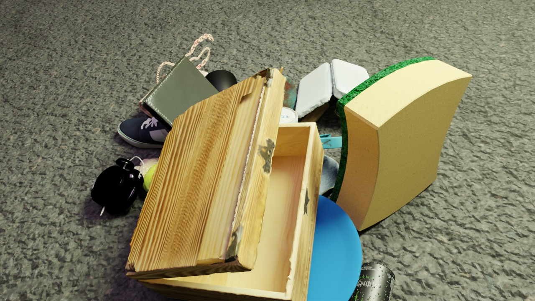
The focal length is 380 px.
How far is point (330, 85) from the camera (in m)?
0.824
